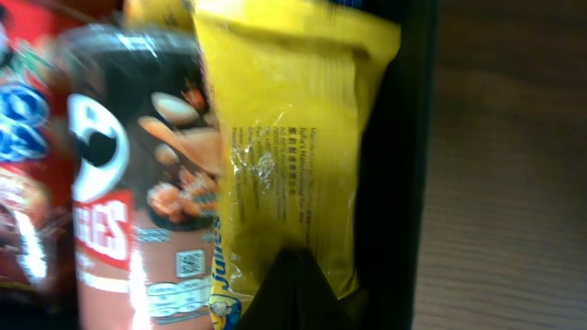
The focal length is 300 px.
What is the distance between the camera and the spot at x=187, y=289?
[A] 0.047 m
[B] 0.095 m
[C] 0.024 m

B

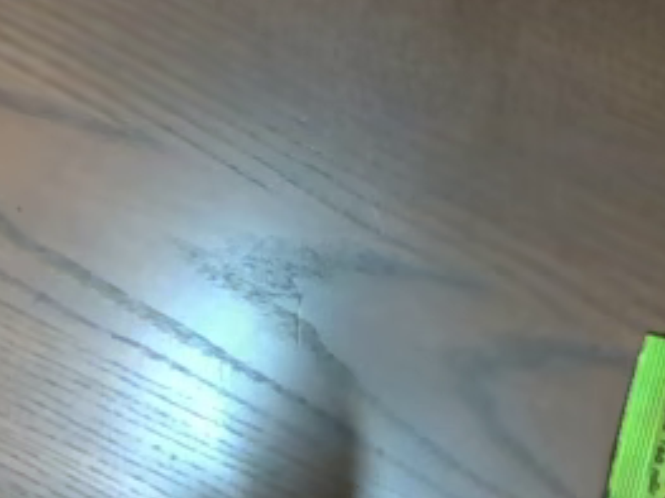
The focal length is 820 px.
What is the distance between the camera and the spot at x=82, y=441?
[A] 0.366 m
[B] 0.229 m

A

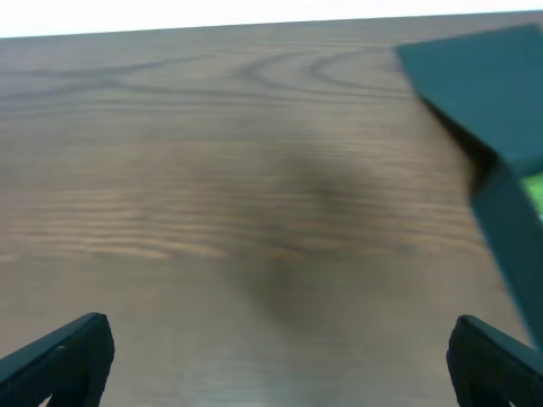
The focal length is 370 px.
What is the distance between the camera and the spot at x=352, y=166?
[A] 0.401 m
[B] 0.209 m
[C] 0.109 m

A

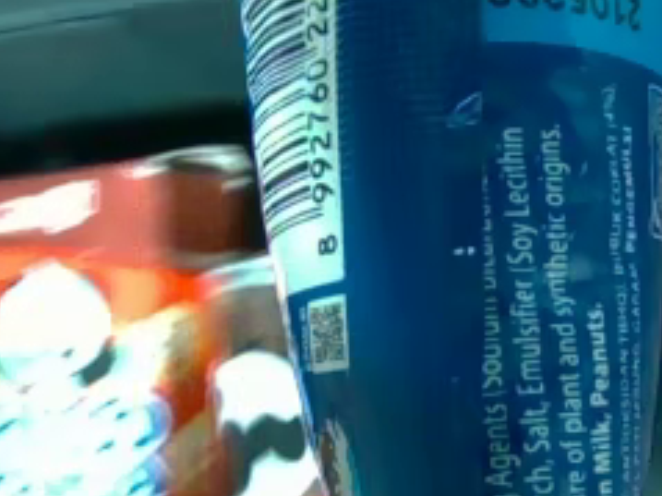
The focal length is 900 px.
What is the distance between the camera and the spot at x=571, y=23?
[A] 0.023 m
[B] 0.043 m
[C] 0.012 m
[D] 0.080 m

D

